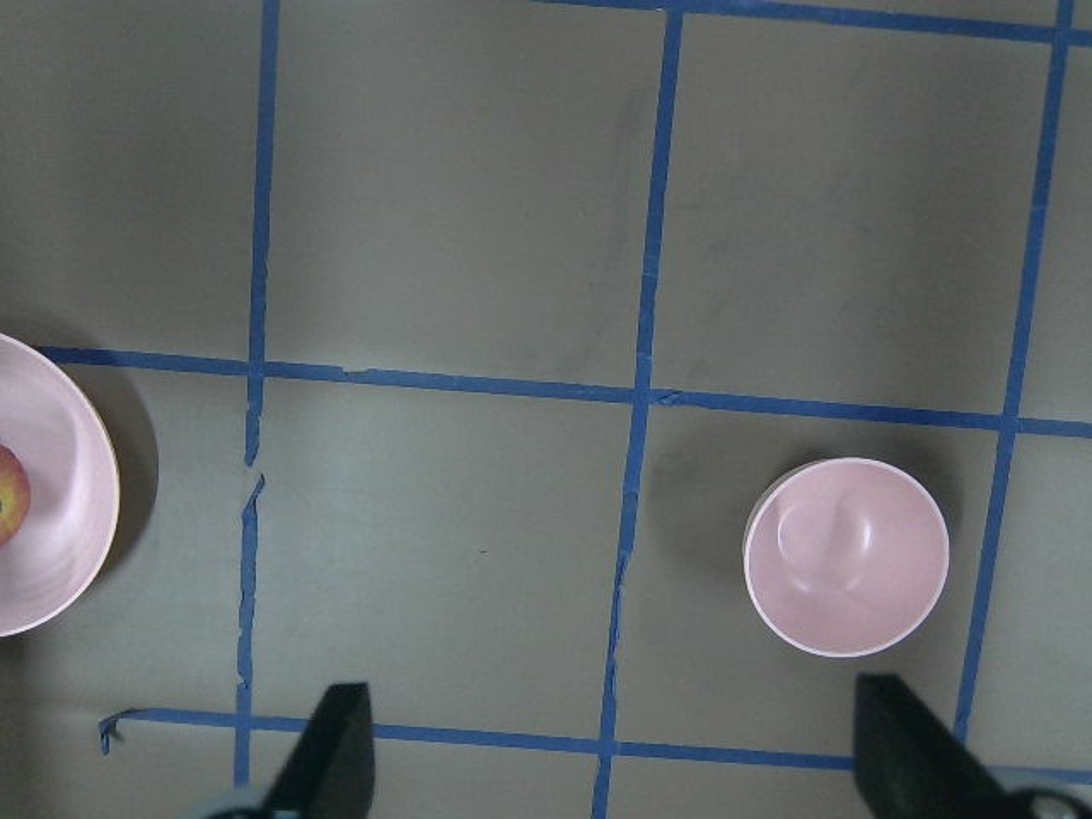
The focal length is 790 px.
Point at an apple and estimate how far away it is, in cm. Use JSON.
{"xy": [12, 476], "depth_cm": 47.4}
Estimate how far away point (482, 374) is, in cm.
49.8
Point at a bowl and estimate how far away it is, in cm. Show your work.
Location: (847, 536)
Edge pixels: (744, 557), (947, 557)
Size in pixels = 947 − 744 = 203 px
Physical size ≈ 12.0 cm
Depth = focal length × physical size ÷ size in pixels = 790 × 12.0 ÷ 203 = 46.7 cm
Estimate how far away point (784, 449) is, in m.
0.51
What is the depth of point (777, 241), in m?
0.49
